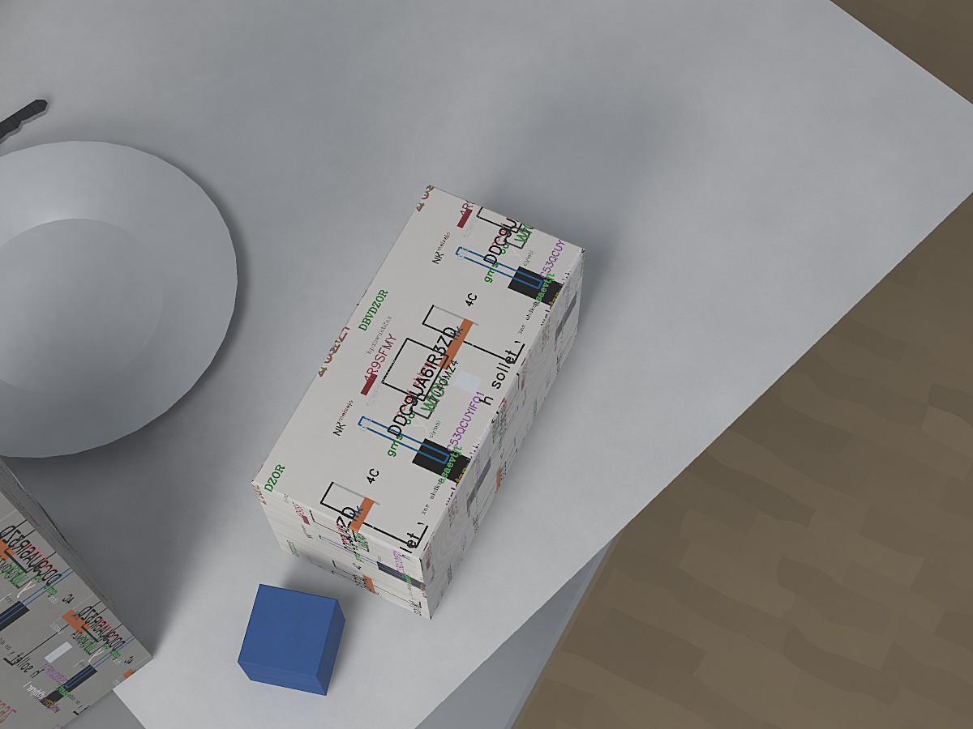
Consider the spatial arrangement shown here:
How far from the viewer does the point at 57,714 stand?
1.619ft

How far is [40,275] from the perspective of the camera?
58.2 centimetres

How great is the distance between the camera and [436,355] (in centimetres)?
48.8

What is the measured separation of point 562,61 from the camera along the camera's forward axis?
0.63 meters

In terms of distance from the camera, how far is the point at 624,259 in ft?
1.92

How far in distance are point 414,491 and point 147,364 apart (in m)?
0.15

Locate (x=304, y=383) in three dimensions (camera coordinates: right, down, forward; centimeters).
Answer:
(-7.3, 0.8, 56.4)

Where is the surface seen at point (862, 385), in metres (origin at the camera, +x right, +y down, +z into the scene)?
(0.423, 0.023, 1.585)

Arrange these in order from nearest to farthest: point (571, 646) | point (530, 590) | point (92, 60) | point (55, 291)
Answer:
point (530, 590) < point (55, 291) < point (92, 60) < point (571, 646)

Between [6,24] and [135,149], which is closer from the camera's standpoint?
[135,149]

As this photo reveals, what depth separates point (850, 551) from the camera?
1.50m

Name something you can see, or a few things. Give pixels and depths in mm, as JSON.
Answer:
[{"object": "cube", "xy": [292, 639], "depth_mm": 490}]

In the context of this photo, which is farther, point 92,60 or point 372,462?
point 92,60

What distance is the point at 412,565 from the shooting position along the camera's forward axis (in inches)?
18.32

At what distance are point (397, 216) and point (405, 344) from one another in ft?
0.40

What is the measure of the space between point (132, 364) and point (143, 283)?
0.04m

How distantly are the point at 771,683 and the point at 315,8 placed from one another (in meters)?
1.01

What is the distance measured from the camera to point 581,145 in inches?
24.07
